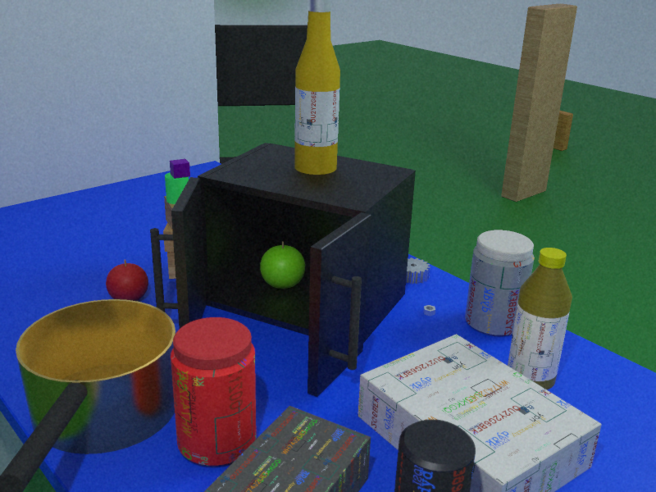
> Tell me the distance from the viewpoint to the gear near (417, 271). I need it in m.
In camera coordinates, the gear near (417, 271) has a depth of 1.136 m.
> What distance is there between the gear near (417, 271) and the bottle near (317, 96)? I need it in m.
distance from the gear near (417, 271) to the bottle near (317, 96) is roughly 0.338 m
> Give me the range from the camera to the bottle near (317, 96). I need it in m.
Seen from the camera, the bottle near (317, 96) lies at a depth of 0.952 m.
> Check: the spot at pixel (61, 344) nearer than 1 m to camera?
Yes.
